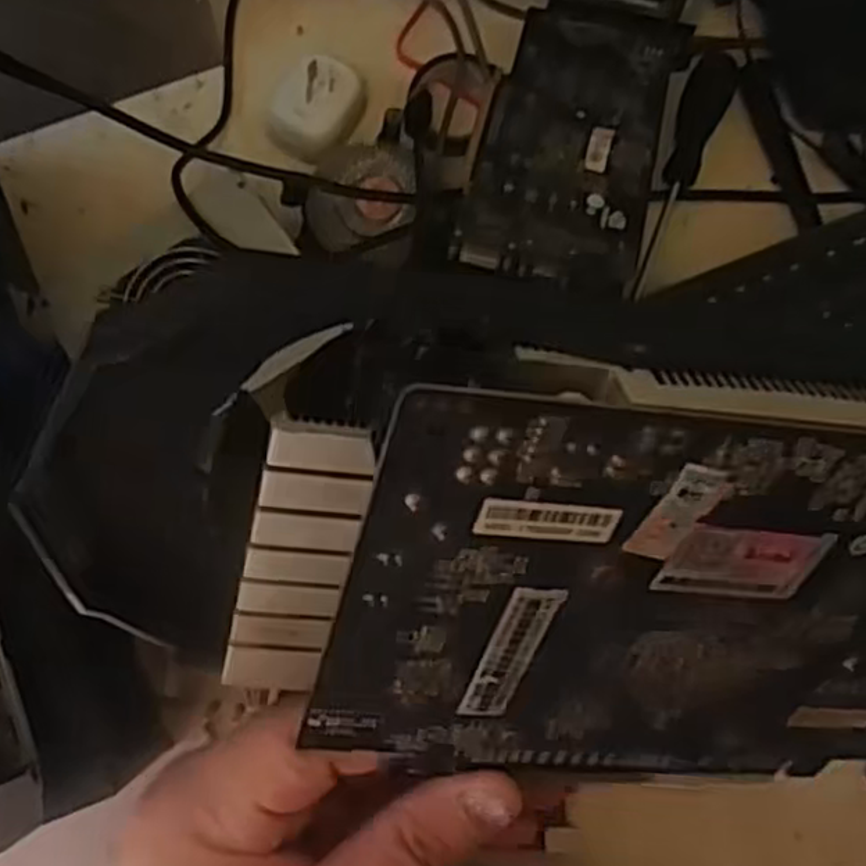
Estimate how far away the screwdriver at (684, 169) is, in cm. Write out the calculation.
Edge pixels: (728, 50), (630, 293)
Real span across the line of sight ≈ 16.3 cm
Span in pixels = √((728 - 630)² + (293 - 50)²) = 262 px
Focal length ≈ 930 px
Distance from the camera = focal length × real span / span in pixels = 930 × 16.3 / 262 = 57.9 cm
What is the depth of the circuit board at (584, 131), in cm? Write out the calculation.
Edge pixels: (604, 8), (537, 279)
Real span across the line of sight ≈ 16.5 cm
Span in pixels = √((604 - 537)² + (279 - 8)²) = 279 px
Distance from the camera = focal length × real span / span in pixels = 930 × 16.5 / 279 = 55.0 cm
